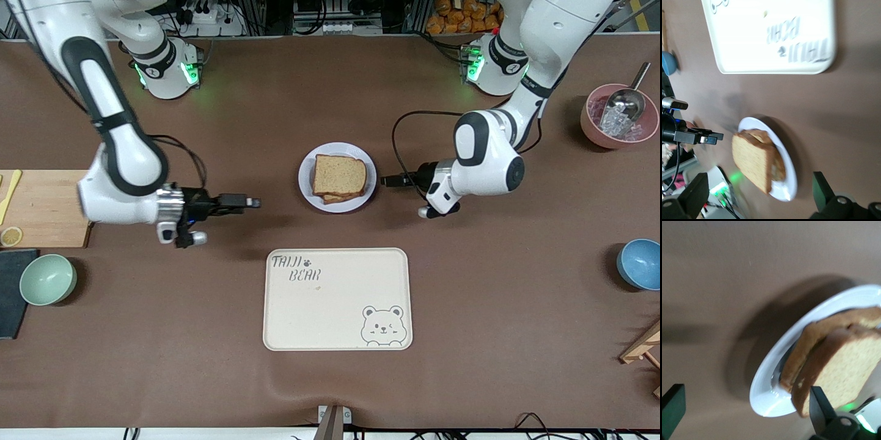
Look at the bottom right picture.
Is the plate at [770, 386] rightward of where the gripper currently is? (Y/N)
Y.
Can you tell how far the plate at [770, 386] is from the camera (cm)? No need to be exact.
Approximately 26 cm.
